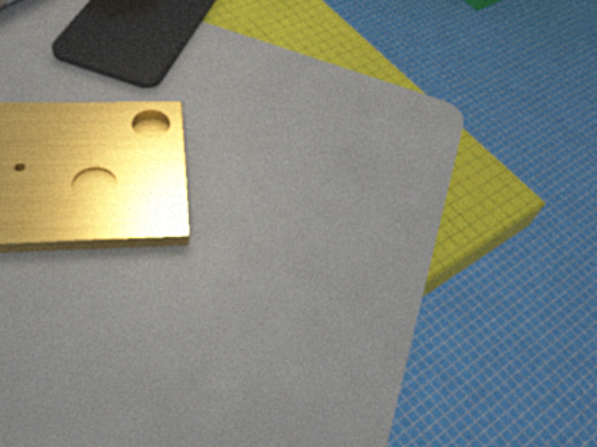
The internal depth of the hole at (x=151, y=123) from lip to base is 8 millimeters.
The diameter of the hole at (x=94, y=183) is 25 millimeters.
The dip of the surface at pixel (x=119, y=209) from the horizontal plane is 0°.
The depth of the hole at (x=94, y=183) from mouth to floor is 3 millimeters.
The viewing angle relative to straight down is 36°.
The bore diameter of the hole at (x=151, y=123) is 23 millimeters.
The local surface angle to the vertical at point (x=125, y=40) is 90°.
